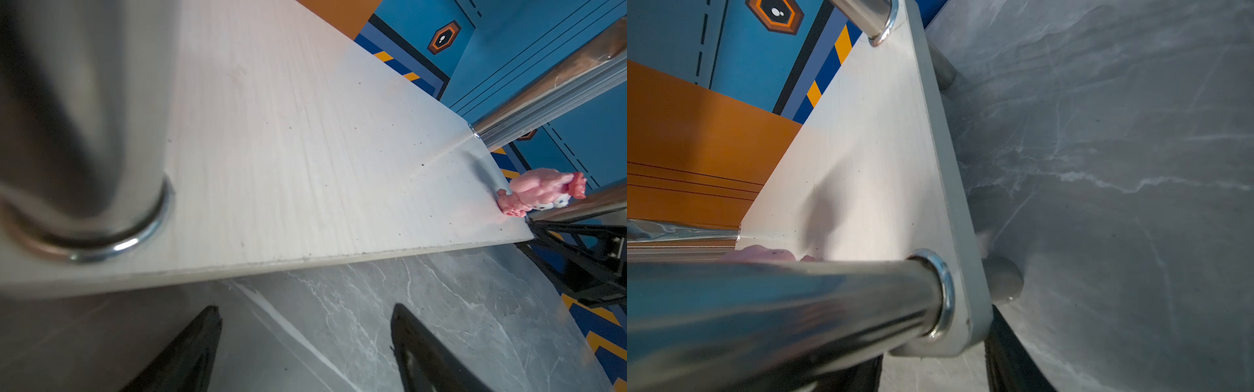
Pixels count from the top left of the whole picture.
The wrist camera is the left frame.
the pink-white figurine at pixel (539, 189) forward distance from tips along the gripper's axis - 17.0 cm
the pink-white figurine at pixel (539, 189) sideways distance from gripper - right: 28.2 cm
